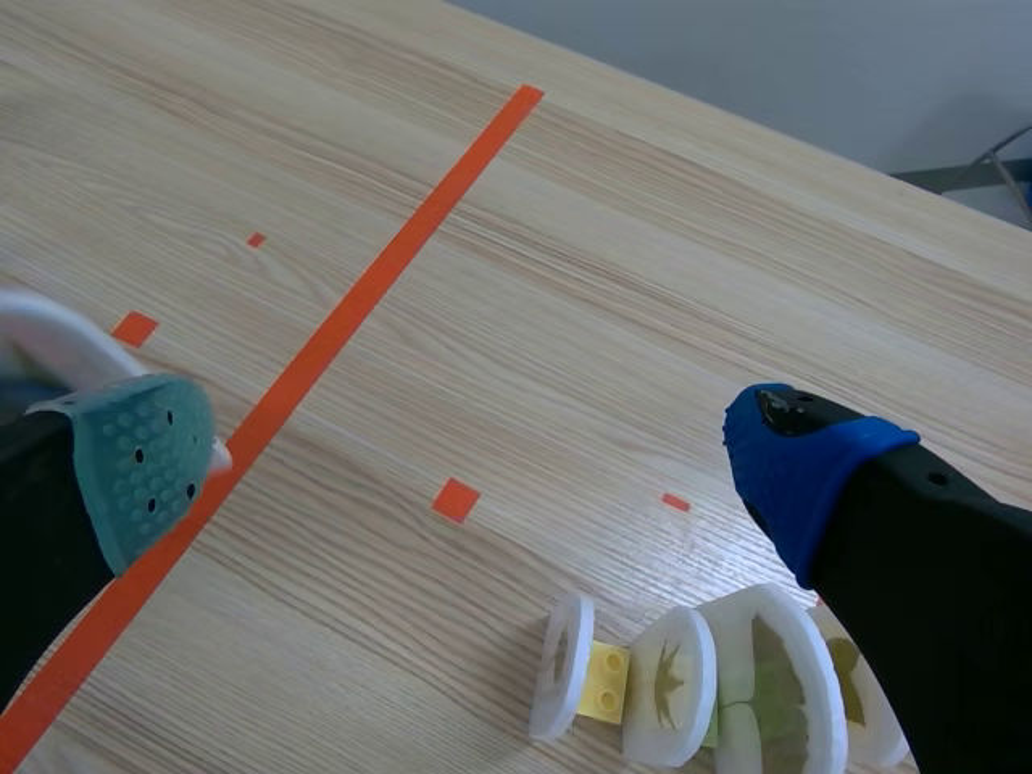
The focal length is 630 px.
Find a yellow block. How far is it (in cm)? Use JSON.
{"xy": [608, 679], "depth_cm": 28.0}
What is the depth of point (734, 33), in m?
1.13
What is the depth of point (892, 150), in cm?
141.3
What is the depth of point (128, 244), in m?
0.40
